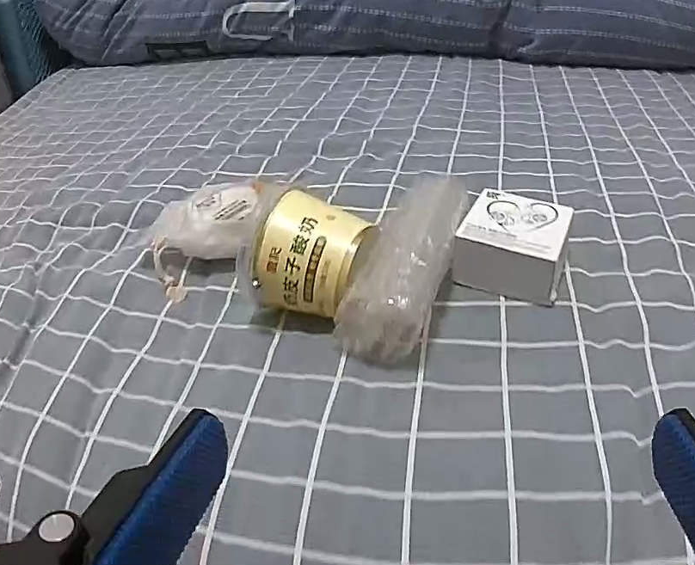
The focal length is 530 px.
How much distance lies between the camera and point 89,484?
268mm

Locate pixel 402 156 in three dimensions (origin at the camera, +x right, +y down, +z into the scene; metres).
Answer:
(0.054, -0.128, 0.530)

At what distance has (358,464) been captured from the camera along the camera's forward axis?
10.19 inches

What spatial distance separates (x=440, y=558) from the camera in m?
0.214

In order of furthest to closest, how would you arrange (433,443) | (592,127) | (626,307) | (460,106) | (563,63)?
(563,63) → (460,106) → (592,127) → (626,307) → (433,443)

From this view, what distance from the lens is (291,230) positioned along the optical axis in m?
0.321

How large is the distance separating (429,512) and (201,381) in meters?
0.168

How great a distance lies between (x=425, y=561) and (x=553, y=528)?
62mm

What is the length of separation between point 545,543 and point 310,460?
124 millimetres

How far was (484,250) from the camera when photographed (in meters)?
0.334

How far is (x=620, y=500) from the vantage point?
22.0 cm

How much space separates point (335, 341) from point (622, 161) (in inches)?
14.38

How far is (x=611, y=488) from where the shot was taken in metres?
0.224

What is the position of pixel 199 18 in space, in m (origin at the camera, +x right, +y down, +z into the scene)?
(-0.296, -0.483, 0.880)

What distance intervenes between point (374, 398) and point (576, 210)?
251 millimetres

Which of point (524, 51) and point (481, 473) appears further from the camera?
point (524, 51)

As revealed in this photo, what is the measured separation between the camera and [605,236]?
0.388 m

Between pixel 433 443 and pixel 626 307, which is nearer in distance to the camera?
pixel 433 443

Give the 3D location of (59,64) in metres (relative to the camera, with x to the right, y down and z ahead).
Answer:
(-0.728, -0.512, 1.084)

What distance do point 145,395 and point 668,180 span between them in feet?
1.622

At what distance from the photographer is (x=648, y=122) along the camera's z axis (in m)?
0.572

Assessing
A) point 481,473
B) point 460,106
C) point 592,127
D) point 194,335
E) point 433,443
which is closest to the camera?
point 481,473

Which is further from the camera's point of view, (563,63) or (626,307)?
(563,63)
